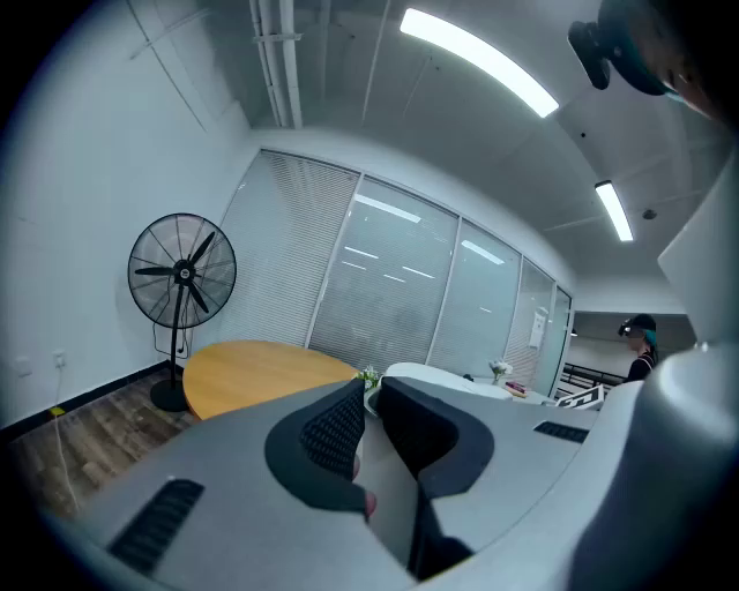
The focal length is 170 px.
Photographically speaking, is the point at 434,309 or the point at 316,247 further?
the point at 434,309

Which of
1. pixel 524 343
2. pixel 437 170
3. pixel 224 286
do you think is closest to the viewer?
pixel 224 286

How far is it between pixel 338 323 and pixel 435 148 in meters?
2.17

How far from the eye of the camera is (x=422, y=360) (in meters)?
1.53

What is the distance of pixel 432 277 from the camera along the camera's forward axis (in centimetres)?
156.2

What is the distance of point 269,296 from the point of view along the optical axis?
4.144ft

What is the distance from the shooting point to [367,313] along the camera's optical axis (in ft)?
4.68

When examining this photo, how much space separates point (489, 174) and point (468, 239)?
3.488ft

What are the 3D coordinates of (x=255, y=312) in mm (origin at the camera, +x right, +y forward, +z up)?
(-908, 1235, -138)

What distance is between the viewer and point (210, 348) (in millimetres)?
675

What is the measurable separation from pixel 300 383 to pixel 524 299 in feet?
8.73

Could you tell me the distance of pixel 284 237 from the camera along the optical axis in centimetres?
129.3

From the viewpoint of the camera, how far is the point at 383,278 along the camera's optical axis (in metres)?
1.46

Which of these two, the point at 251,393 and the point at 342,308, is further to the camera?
the point at 342,308

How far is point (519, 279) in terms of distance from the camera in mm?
1854

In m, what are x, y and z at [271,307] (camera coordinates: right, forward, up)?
(-0.776, 1.266, -0.100)

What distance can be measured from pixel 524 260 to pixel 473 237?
3.279ft

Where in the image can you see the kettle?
[468, 378]
